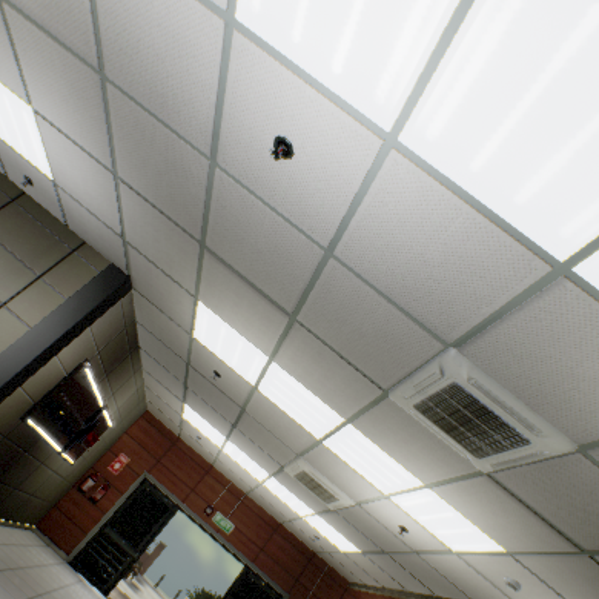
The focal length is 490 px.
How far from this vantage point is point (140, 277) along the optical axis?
566cm

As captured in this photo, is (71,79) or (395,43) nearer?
(395,43)

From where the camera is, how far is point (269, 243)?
362cm

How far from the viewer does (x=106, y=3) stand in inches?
118

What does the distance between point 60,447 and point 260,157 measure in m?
6.66

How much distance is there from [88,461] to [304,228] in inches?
346

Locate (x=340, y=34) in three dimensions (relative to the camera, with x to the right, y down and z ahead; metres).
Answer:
(0.17, -1.14, 2.23)

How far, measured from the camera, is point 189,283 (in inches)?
195

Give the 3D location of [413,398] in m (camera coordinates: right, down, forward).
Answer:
(0.87, 0.77, 3.72)

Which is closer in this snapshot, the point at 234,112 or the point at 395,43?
the point at 395,43

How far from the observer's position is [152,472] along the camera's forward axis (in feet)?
34.8

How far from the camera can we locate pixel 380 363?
3.79m

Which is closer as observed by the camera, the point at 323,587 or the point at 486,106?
the point at 486,106

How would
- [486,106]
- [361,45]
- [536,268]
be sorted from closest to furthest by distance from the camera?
[486,106], [361,45], [536,268]

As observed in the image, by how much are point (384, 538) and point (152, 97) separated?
20.4ft

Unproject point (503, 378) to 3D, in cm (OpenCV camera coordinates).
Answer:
(126, 50, 306)

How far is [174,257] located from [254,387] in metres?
1.98

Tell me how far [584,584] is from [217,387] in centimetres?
464

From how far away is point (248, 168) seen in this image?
3.20 meters

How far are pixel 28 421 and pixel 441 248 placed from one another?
18.4 ft

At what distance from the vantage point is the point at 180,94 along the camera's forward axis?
3.13 meters

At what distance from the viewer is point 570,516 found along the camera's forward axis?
3611 mm

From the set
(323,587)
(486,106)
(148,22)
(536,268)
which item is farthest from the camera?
(323,587)
